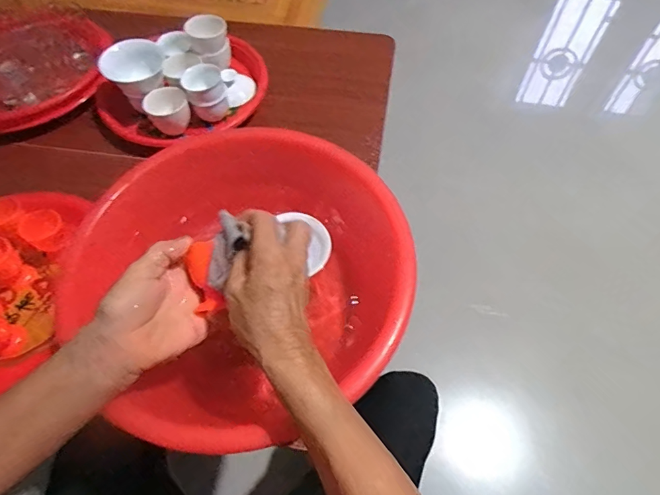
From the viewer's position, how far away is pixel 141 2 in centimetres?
86.7

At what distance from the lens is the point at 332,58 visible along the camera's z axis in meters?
0.714

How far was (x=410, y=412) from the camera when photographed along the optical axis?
60.5 cm

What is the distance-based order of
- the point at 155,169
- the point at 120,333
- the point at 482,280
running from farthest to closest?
the point at 482,280 > the point at 155,169 > the point at 120,333

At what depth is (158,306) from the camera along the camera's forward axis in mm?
351

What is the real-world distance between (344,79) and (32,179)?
0.501 metres

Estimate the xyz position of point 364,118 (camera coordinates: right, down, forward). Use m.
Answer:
(0.051, -0.193, 0.659)

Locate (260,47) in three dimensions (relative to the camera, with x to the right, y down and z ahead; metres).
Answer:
(-0.113, -0.324, 0.710)

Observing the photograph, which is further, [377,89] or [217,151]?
[377,89]

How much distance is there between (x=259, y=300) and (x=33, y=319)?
0.336m

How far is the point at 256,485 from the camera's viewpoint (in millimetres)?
890

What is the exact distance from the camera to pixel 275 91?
26.13 inches

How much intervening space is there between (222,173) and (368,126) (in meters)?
0.246

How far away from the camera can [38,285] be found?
1.661ft

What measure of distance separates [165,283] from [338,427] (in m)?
0.183

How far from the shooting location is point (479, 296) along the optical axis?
2146 millimetres

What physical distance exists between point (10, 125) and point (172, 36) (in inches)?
10.35

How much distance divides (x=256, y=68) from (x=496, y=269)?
1.773 m

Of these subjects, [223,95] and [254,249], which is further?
[223,95]

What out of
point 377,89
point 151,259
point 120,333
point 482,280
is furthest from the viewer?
point 482,280

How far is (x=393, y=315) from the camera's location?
38.2cm

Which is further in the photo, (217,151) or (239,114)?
(239,114)

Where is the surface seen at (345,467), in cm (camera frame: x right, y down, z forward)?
(1.0, 13.9, 27.8)
